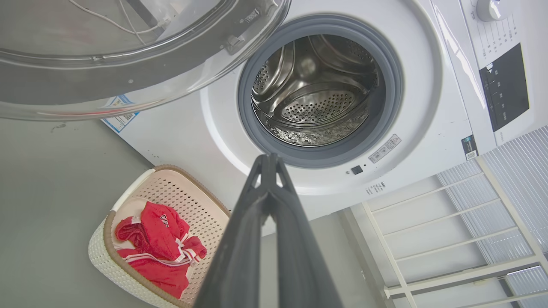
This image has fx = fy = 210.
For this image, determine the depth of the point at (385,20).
approximately 35.8 cm
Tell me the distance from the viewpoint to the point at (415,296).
approximately 124.9 cm
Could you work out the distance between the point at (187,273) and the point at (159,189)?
approximately 23.0 cm
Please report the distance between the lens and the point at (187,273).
approximately 53.6 cm
